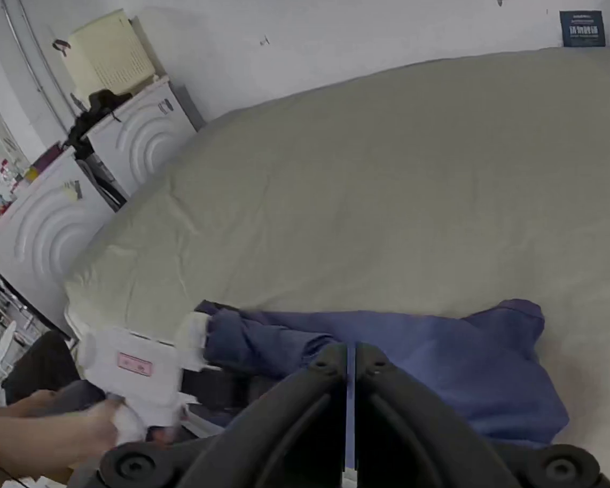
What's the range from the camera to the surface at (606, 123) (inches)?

12.8in

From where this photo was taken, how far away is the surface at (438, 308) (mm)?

305mm

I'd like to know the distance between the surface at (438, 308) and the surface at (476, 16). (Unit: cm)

105.8cm

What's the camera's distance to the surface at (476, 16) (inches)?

28.9in

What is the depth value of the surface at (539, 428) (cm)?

14.3cm

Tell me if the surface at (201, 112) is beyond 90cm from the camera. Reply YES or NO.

YES

